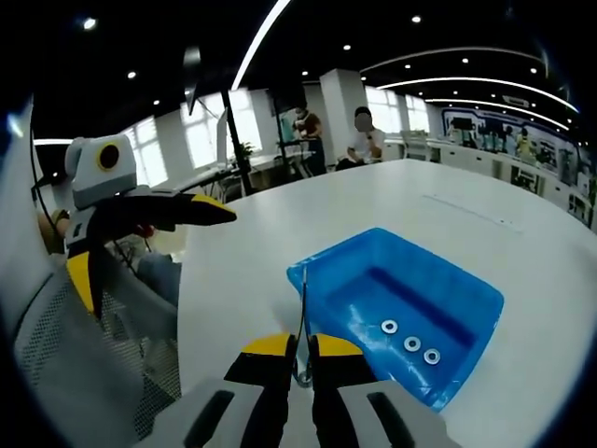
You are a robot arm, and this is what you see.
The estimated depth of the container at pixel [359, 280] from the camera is 21.9 cm.
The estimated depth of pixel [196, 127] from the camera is 322.1 cm.
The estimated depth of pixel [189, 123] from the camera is 312.4 cm.
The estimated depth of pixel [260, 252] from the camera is 32.5 cm.
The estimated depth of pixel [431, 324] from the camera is 14.3 cm.
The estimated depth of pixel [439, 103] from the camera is 434.5 cm.
